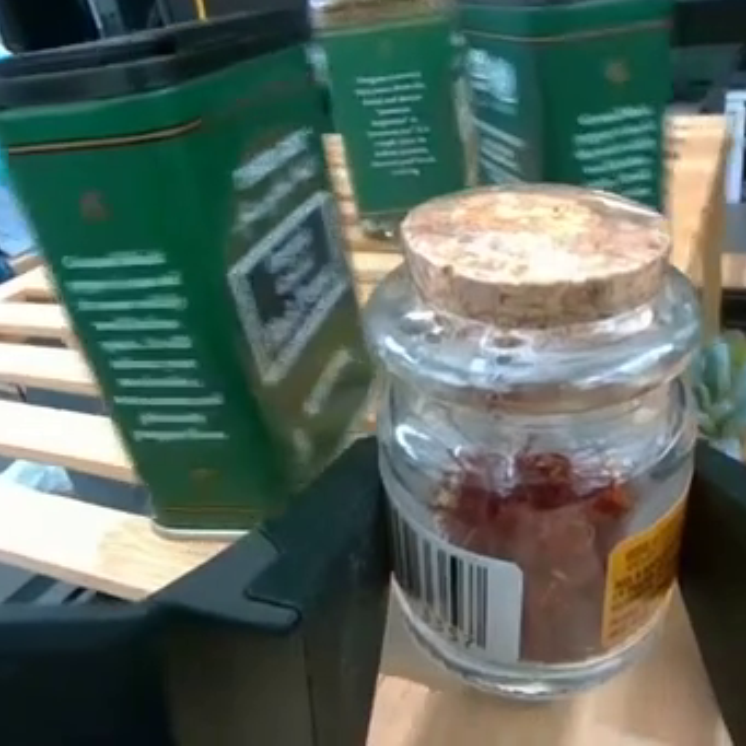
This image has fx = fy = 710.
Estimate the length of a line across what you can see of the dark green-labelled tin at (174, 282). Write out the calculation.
Actual size: about 4.7 cm
Edges: (63, 310), (339, 242)
Size in the image = sqrt((339 - 63)^2 + (310 - 242)^2) = 284 px
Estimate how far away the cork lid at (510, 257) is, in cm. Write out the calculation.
Actual size: about 2.9 cm
Edges: (405, 257), (668, 257)
Size in the image = 668 - 405 = 263 px
Distance from the camera = focal length * actual size / size in the image = 710 * 2.9 / 263 = 7.8 cm
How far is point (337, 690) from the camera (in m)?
0.07
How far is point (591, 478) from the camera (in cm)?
7.7
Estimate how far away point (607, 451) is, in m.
0.08
